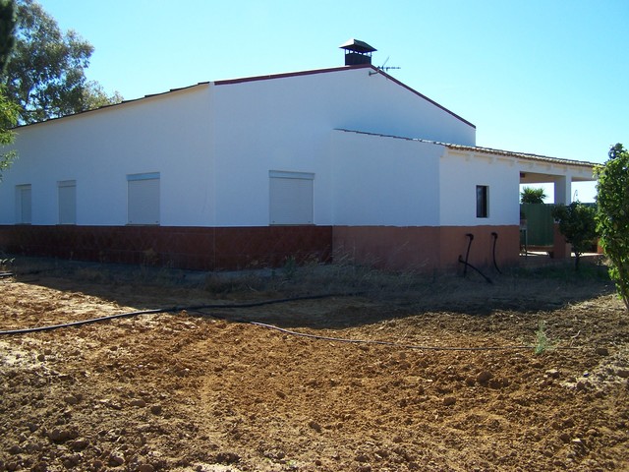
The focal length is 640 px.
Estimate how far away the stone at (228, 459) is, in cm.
453.5
